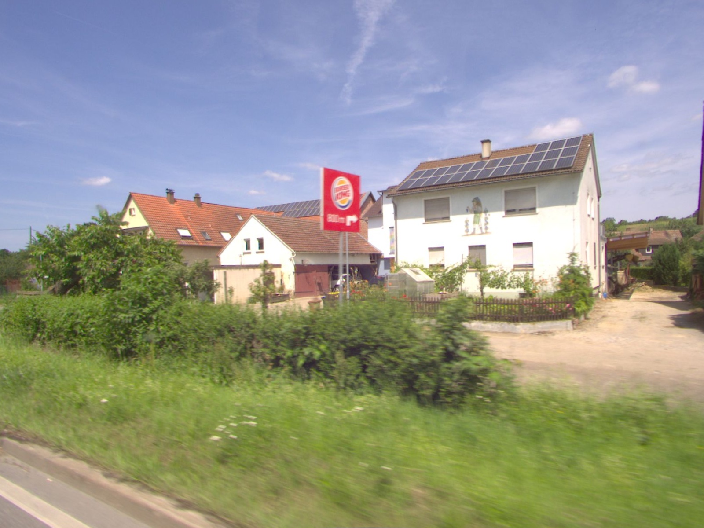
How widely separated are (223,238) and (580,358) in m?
38.9

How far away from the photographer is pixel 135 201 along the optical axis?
136 ft

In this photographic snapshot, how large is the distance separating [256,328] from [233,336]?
0.72 m

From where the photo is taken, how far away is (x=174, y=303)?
918cm

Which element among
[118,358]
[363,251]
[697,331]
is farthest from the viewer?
[363,251]

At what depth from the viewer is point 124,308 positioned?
8.64 m

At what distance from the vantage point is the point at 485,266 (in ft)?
78.8

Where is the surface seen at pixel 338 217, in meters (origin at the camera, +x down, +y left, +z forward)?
(-0.78, 0.24, 7.50)

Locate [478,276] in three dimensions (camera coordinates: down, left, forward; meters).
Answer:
(0.63, -6.84, 23.02)

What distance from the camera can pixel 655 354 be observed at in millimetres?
11029

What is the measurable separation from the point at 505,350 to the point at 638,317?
10.1m

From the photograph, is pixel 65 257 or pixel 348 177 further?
pixel 65 257

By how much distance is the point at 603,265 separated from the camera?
103ft

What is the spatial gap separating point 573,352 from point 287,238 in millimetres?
24867

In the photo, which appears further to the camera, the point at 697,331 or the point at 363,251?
the point at 363,251

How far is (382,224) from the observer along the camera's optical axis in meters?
42.1

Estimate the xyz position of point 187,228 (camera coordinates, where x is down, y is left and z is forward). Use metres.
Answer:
(-3.27, 15.64, 41.74)

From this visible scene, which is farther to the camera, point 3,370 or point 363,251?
point 363,251

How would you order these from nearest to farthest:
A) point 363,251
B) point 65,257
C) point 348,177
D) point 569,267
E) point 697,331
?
1. point 348,177
2. point 65,257
3. point 697,331
4. point 569,267
5. point 363,251

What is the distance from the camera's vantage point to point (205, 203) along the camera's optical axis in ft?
156

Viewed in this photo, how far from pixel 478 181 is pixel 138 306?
1977cm

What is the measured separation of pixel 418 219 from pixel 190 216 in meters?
26.7

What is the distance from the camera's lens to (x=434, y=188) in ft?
83.0
